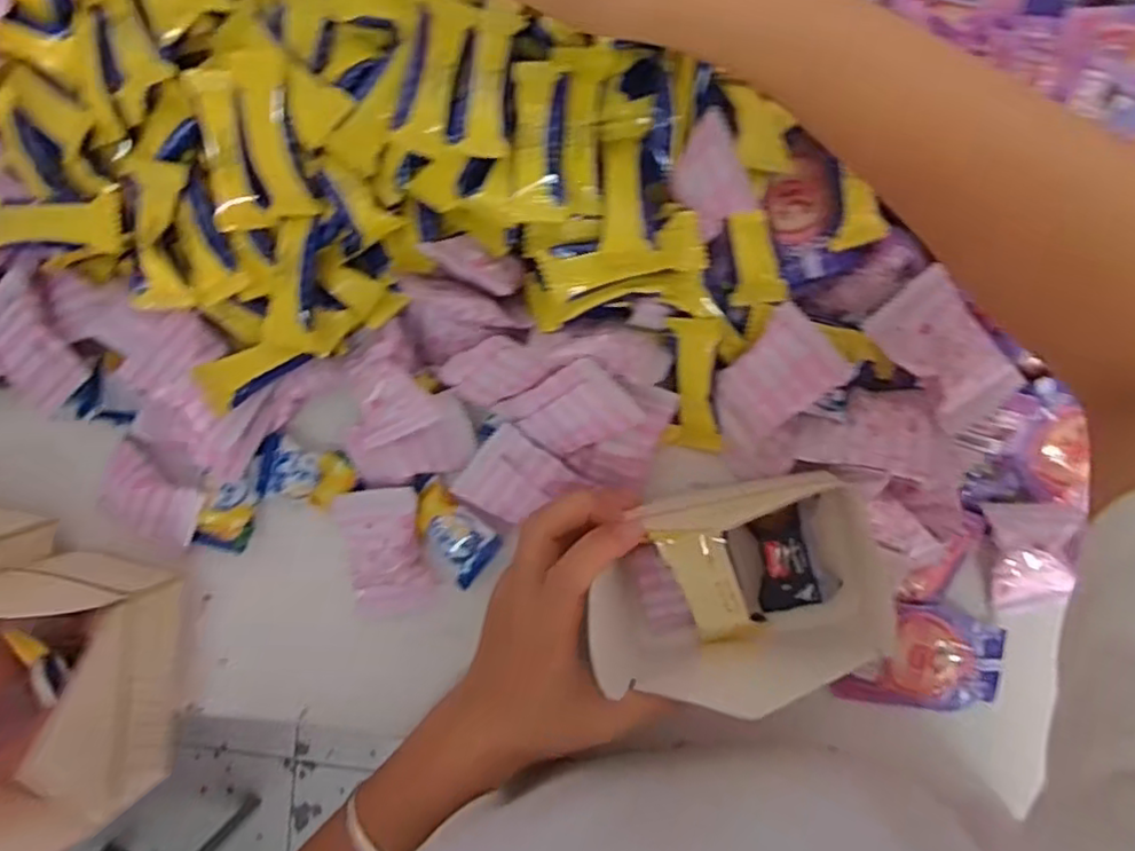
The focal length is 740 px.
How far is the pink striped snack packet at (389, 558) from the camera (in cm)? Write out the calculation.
Edge pixels: (371, 489), (397, 614)
True span ~ 6.4 cm
Span in pixels = sqrt((397 - 371)**2 + (614 - 489)**2) = 128 px
Distance from the camera = focal length * true span / span in pixels = 740 * 6.4 / 128 = 37.0 cm
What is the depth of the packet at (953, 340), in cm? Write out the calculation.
Edge pixels: (898, 292), (994, 413)
True span ~ 6.8 cm
Span in pixels = sqrt((994 - 898)**2 + (413 - 292)**2) = 154 px
Distance from the camera = focal length * true span / span in pixels = 740 * 6.8 / 154 = 32.7 cm
